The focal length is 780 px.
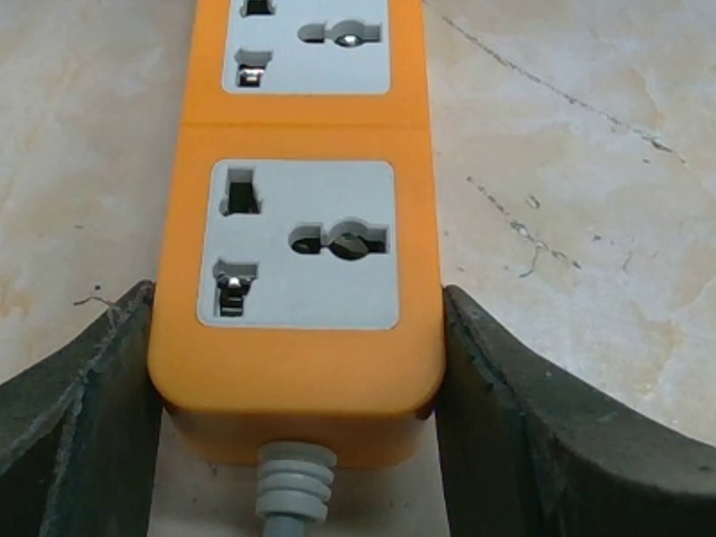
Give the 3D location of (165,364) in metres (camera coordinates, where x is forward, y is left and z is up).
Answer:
(0.123, 0.031, -0.015)

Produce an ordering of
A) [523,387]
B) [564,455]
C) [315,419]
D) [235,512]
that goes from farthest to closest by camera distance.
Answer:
1. [235,512]
2. [315,419]
3. [523,387]
4. [564,455]

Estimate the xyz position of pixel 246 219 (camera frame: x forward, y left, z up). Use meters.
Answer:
(0.136, 0.020, 0.009)

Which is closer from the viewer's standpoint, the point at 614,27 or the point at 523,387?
the point at 523,387

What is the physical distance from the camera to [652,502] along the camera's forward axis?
6.0 centimetres

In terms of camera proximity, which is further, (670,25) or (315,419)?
(670,25)

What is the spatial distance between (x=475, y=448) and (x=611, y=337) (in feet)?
0.217

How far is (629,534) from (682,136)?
0.482 ft

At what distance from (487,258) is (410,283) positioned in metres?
0.048

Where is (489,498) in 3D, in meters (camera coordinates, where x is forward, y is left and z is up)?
(0.107, -0.017, -0.030)

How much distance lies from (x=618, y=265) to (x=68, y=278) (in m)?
0.123

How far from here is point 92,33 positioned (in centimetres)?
20.1

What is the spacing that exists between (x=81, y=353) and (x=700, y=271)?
0.437 feet

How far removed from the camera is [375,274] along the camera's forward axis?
13.2 centimetres

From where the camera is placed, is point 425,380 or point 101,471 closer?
point 101,471

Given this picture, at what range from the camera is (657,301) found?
0.172 m

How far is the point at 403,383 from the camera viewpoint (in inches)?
4.88

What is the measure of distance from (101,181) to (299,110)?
0.062 metres

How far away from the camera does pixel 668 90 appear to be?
195mm

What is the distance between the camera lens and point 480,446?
0.111 meters

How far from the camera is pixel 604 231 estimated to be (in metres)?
0.179

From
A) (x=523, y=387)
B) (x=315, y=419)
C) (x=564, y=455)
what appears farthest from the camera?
(x=315, y=419)

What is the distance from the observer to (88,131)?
188 millimetres
